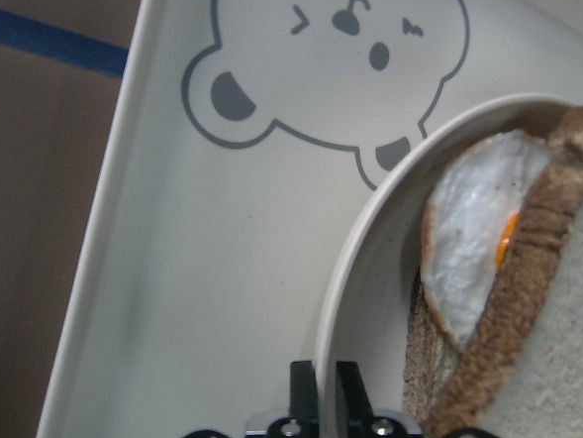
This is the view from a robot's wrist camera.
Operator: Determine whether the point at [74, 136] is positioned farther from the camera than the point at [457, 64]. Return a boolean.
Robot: false
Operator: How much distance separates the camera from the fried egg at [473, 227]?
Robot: About 0.153 metres.
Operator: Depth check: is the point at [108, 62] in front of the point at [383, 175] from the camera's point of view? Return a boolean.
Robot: true
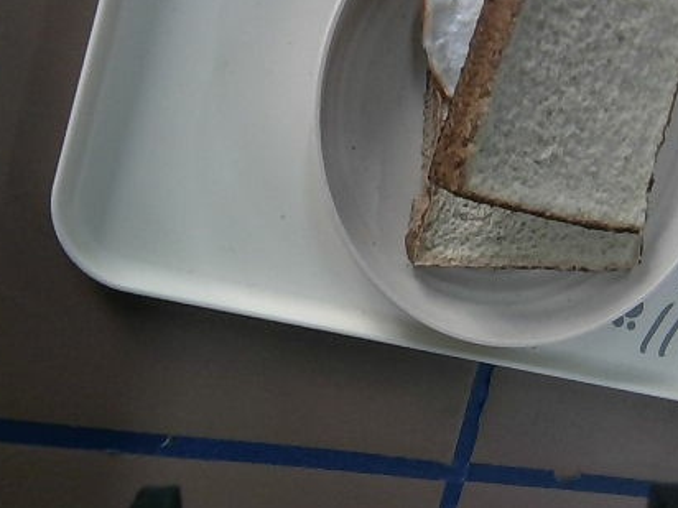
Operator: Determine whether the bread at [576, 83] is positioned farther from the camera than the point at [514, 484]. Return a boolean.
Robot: false
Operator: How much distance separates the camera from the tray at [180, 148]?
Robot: About 0.295 metres.
